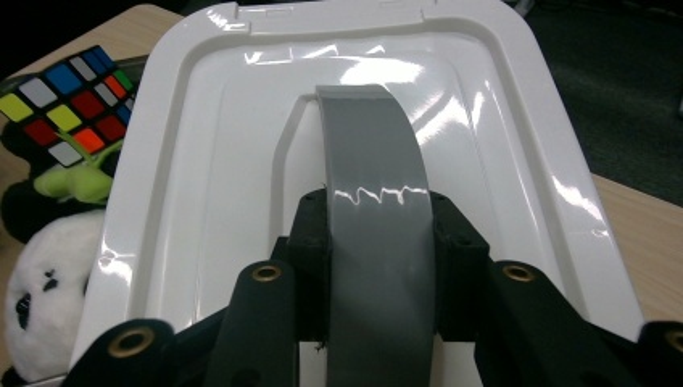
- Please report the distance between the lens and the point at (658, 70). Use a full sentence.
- The estimated depth of the point at (658, 70) from the camera is 145.9 cm.
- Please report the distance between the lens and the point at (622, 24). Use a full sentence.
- The estimated depth of the point at (622, 24) from the camera is 164.8 cm.
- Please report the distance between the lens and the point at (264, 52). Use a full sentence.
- The estimated depth of the point at (264, 52) from the camera is 16.6 cm.
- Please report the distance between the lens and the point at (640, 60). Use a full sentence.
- The estimated depth of the point at (640, 60) from the camera is 149.5 cm.
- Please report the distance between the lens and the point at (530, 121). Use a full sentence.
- The estimated depth of the point at (530, 121) from the camera is 11.7 cm.
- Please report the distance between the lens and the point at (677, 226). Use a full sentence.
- The estimated depth of the point at (677, 226) from the camera is 33.4 cm.
